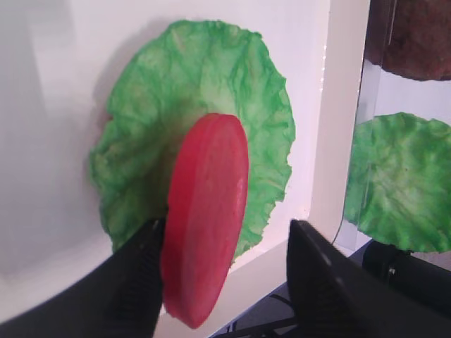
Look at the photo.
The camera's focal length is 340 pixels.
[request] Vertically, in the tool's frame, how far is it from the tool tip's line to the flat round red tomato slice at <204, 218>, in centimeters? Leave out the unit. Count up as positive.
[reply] 0.7
